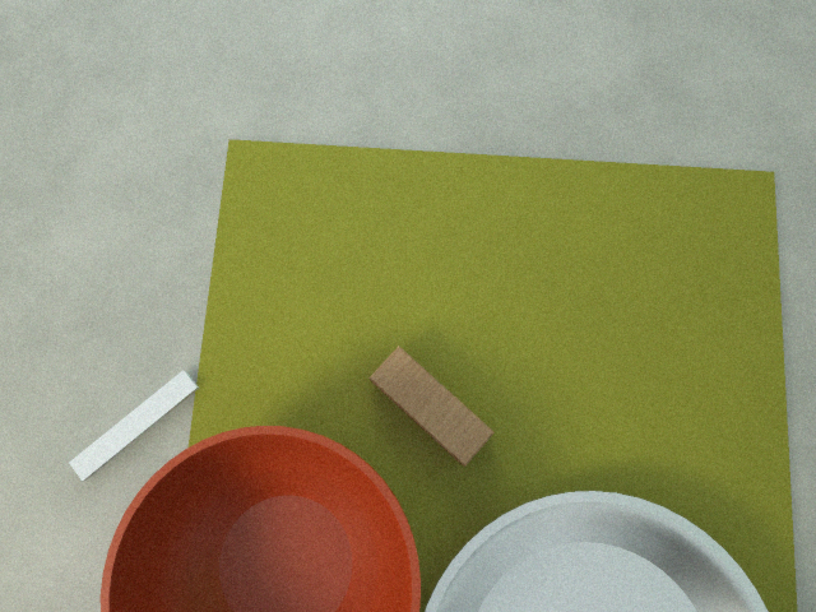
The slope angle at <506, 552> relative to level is 32°.
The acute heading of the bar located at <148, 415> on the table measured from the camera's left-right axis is 41°.
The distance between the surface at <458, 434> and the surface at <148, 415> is 16.5cm.
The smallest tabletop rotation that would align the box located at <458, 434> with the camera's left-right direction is 42°.
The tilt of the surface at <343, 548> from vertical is 89°.
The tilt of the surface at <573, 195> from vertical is 90°.
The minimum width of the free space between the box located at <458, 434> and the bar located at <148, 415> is 9.3cm.
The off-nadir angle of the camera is 12°.
